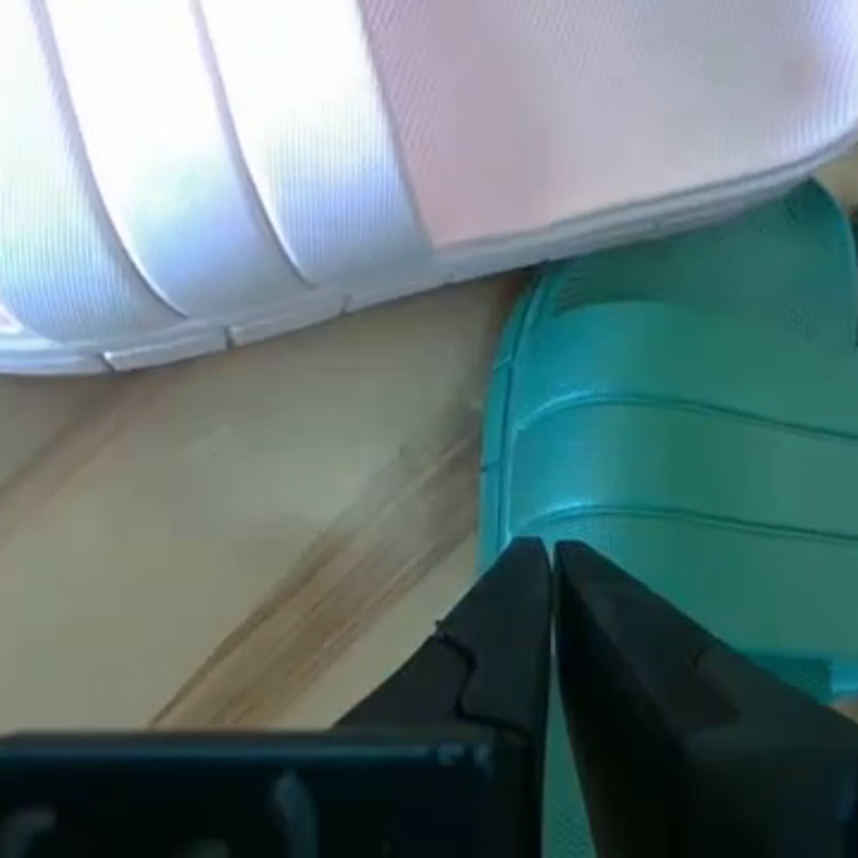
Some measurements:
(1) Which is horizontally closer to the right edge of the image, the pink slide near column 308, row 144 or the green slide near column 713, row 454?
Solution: the green slide
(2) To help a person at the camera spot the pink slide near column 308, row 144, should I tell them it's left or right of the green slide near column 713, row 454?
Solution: left
